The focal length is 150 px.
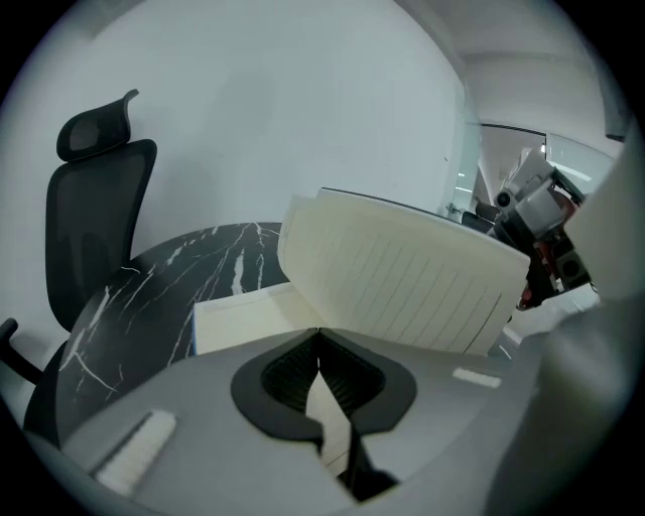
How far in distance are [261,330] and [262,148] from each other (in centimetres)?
58.6

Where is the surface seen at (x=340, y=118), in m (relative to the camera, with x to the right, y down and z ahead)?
(0.089, -0.597, 0.524)

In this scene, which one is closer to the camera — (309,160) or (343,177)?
(309,160)

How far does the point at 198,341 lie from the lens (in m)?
0.122

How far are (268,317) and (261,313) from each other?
1.2 cm

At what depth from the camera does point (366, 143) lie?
62.7 cm

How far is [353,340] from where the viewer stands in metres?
0.088

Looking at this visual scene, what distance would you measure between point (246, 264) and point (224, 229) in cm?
24.8

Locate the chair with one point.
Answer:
[96, 223]

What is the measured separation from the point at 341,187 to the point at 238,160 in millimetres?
451

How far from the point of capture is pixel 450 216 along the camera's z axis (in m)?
1.131

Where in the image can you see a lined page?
(403,281)

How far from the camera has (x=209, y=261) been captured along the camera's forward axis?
10.19 inches

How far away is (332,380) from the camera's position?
8.7cm

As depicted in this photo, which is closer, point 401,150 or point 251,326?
point 251,326

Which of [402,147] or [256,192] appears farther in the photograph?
[402,147]

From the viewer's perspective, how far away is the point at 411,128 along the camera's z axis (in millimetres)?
689

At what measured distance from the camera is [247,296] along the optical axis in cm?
19.9

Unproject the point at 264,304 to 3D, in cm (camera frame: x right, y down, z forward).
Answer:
(-7.4, 6.7, 19.3)
